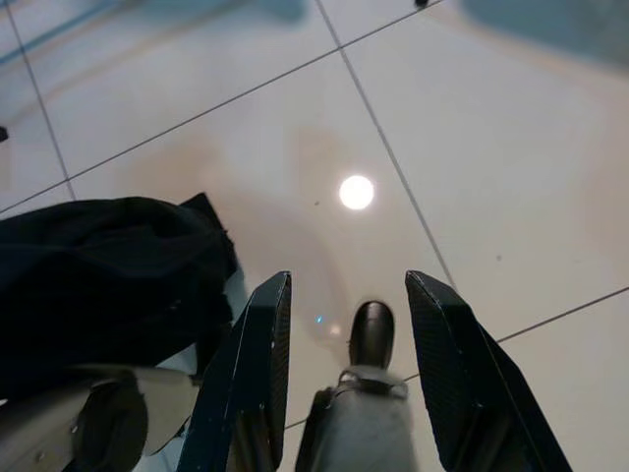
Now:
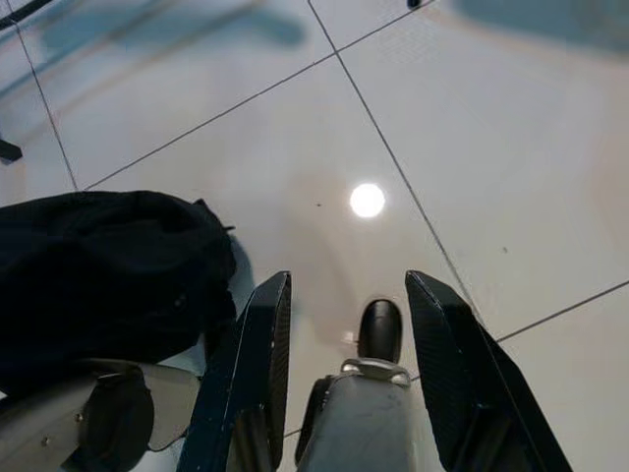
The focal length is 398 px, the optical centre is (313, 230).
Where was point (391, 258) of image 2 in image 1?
[387, 259]
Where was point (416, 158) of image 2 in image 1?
[415, 160]
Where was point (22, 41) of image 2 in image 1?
[10, 15]
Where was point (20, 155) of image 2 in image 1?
[6, 137]
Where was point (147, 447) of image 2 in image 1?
[142, 453]
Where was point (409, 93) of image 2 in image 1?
[411, 94]
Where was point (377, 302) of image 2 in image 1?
[370, 304]
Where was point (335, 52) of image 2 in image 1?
[339, 48]
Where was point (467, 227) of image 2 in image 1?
[463, 232]
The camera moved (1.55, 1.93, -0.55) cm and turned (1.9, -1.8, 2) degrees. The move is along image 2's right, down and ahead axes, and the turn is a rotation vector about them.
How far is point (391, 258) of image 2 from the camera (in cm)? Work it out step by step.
Same point in image 1: (387, 259)
Lens distortion: small
Corrected for the turn = (387, 259) rotated by (-1.9, 1.8, -2) degrees = (401, 270)
Shift in y = 270 − 258 = 12 px
Pixels from centre = 270 − 230 = 40 px
Depth = (focal length × move down − pixels from centre × move ahead) / shift = (398 × 1.93 − 40 × (-0.55)) / 12 = (768.14 − (-22)) / 12 = 790.14 / 12 = 65.8 cm
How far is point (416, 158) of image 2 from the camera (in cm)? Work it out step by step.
Same point in image 1: (415, 160)
Lens distortion: small
Corrected for the turn = (415, 160) rotated by (-1.9, 1.8, -2) degrees = (426, 169)
Shift in y = 169 − 158 = 11 px
Pixels from centre = 169 − 230 = -61 px
Depth = (focal length × move down − pixels from centre × move ahead) / shift = (398 × 1.93 − (-61) × (-0.55)) / 11 = (768.14 − 33.55) / 11 = 734.59 / 11 = 66.8 cm
